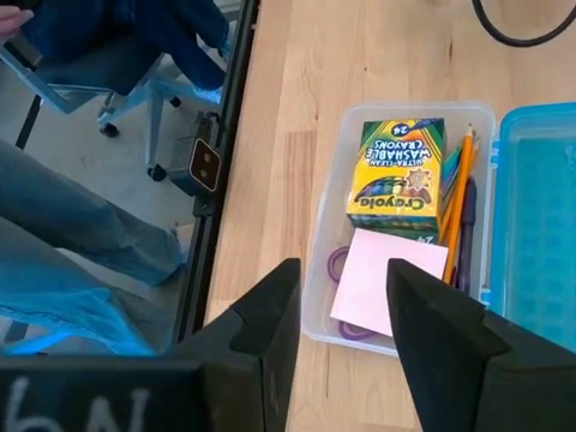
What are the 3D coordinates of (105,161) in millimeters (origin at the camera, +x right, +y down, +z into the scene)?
(-723, -216, 1563)

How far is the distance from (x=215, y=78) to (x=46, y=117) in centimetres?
102.3

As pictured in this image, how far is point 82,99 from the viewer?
4.095ft

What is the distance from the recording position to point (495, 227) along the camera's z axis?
29.5 centimetres

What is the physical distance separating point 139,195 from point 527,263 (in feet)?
4.462

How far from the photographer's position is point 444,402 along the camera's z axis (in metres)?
0.072

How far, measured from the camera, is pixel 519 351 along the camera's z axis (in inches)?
2.33

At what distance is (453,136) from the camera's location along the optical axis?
0.350 metres

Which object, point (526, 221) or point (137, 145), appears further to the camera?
point (137, 145)

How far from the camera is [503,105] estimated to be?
1.142 ft

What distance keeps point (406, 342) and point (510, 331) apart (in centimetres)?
2.8

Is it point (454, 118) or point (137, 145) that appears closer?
point (454, 118)

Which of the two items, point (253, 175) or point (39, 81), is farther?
point (39, 81)

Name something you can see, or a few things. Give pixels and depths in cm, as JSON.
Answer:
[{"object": "pink notepad", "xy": [366, 279], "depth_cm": 31.0}, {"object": "yellow-green crayon box", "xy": [397, 171], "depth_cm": 31.5}, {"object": "orange pencil", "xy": [461, 180], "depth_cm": 31.6}, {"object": "purple scissors", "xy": [343, 267], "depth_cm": 31.9}]

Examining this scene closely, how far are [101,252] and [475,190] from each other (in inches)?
35.28

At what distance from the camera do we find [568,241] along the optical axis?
0.281m

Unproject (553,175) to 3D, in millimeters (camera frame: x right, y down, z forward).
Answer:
(216, -33, 303)

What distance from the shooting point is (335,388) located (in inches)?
11.99
